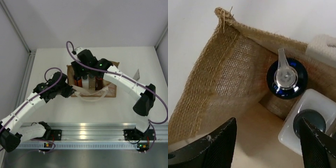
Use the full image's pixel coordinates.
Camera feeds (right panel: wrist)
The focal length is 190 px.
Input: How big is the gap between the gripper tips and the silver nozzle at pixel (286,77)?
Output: 0.078 meters.
